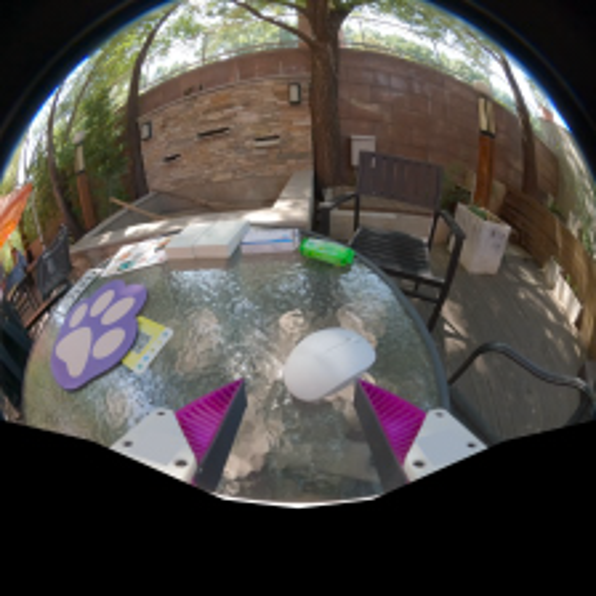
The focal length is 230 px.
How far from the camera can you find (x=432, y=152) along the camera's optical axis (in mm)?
2431

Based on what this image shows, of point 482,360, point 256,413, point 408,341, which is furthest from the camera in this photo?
point 482,360

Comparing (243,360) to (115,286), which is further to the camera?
(115,286)

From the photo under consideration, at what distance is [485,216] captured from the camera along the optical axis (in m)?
1.57

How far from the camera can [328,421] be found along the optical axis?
18.8cm

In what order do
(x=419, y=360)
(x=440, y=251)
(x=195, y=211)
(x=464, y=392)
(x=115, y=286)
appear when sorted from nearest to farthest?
(x=419, y=360) < (x=115, y=286) < (x=464, y=392) < (x=440, y=251) < (x=195, y=211)

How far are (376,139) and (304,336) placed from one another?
10.726 ft

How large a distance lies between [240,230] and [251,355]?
297 millimetres

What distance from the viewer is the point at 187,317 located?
0.971 ft

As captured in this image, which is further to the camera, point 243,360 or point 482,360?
point 482,360

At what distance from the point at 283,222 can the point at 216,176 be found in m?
2.24

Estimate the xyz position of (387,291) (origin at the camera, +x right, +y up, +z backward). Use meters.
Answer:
(0.130, 0.009, -0.325)

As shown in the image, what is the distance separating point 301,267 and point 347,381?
221mm

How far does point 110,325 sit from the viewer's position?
27.9cm

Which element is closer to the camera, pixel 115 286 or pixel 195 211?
pixel 115 286

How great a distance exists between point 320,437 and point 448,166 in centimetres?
380.9

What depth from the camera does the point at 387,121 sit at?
2270mm

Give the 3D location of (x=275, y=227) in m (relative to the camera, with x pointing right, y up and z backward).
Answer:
(-0.128, 0.389, -1.257)

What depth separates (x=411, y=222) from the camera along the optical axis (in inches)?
78.38

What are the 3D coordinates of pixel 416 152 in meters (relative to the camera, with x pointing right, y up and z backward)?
(1.668, 2.038, -2.491)

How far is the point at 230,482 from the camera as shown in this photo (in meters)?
0.14

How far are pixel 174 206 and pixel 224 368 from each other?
3670mm

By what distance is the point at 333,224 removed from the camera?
2.05 m
